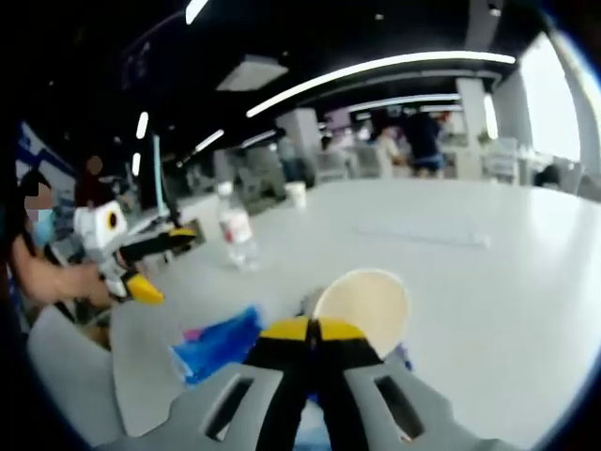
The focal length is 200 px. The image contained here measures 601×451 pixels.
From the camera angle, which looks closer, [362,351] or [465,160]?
[362,351]

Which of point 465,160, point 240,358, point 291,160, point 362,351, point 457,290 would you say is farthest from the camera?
point 291,160

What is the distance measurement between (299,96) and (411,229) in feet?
17.974

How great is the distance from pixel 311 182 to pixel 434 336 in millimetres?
3583

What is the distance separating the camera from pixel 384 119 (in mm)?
2711

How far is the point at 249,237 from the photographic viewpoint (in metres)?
0.379

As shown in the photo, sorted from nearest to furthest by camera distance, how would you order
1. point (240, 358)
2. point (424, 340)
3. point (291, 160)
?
point (424, 340), point (240, 358), point (291, 160)

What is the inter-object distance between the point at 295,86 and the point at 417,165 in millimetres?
3096

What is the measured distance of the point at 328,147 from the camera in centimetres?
273.8

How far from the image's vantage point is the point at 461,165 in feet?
6.871

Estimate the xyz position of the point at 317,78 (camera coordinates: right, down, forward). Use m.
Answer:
(0.192, -3.104, 3.250)

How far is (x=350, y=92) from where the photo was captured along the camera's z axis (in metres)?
4.505

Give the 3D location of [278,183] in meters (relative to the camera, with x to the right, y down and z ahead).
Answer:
(-0.603, -0.923, 3.918)

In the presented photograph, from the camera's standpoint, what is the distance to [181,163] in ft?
13.679

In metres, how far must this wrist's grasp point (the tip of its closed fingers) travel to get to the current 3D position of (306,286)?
0.183

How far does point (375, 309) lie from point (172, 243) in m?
0.287

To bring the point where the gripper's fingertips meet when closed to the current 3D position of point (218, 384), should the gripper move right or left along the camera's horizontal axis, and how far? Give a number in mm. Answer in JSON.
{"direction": "left", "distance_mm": 42}

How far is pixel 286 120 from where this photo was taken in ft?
15.591

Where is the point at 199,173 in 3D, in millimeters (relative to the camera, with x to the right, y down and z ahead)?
(-2863, -1481, 4560)

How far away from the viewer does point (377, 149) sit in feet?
7.150

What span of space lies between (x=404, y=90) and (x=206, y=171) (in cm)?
574.0

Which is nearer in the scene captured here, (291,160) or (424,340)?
(424,340)

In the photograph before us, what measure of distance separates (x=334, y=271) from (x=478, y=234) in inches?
12.35

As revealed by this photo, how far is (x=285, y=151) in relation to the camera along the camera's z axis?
332.4cm

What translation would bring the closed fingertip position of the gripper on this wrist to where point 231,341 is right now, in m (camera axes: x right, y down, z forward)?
(-0.100, 0.073, 0.064)

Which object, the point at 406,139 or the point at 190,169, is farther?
the point at 190,169

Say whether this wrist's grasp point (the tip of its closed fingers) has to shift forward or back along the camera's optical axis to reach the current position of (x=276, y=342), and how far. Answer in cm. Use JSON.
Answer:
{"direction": "back", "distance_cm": 4.4}
